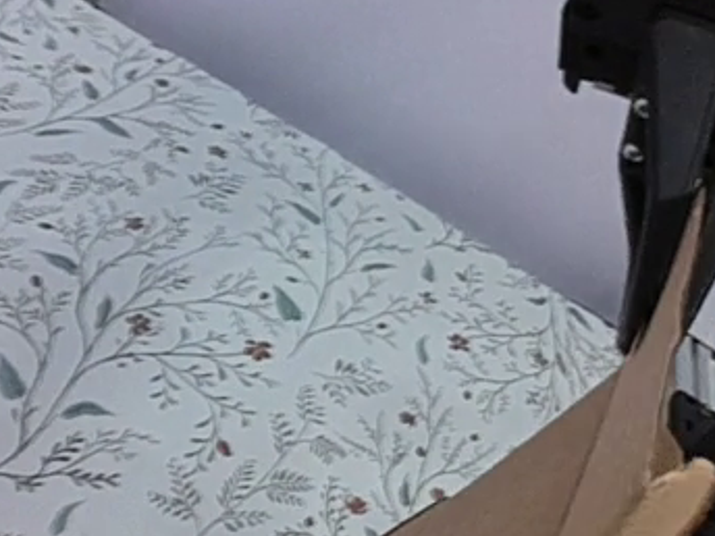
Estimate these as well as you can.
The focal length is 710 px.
is the point at (x=711, y=71) further away than 10 cm from cam
(1) Yes (2) No
1
What distance separates the point at (x=271, y=88) from the camera?
(1) 73 cm (2) 46 cm
1
By how much does the camera's distance to the point at (x=15, y=161) exceed its distance to the point at (x=167, y=460)?
(1) 11 cm (2) 18 cm (3) 28 cm (4) 45 cm
1
Depth to the point at (x=42, y=333), please.
(1) 37 cm (2) 74 cm
1
quick q: the point at (x=333, y=480) farther from cam than the point at (x=431, y=169)?
(1) No (2) Yes
1
